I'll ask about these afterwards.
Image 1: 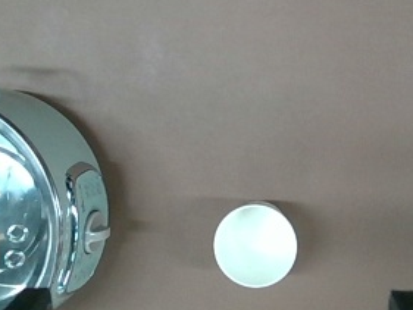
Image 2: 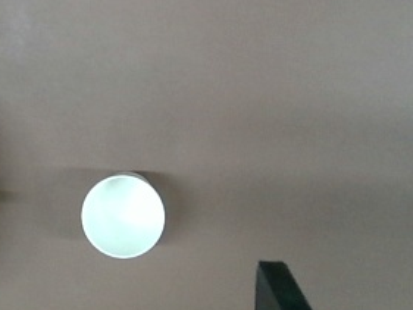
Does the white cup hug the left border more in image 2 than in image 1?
yes

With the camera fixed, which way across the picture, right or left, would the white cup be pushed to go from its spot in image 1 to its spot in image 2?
left

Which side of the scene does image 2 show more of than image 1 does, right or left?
right

